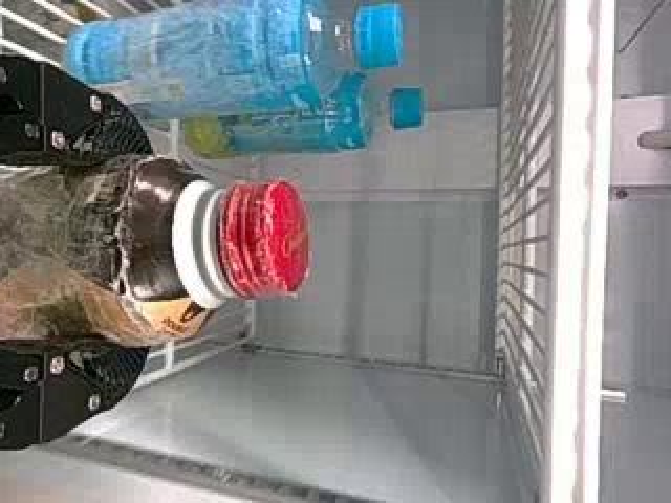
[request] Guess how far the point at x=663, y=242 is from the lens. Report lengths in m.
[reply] 0.453 metres
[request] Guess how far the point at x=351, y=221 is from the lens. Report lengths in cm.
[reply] 53.4 centimetres
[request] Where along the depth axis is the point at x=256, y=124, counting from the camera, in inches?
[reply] 14.8 inches
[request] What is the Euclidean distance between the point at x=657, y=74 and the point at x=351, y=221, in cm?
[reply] 32.8 centimetres
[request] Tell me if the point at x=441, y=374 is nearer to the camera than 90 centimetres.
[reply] Yes
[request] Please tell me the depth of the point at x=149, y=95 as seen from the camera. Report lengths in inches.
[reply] 10.3 inches
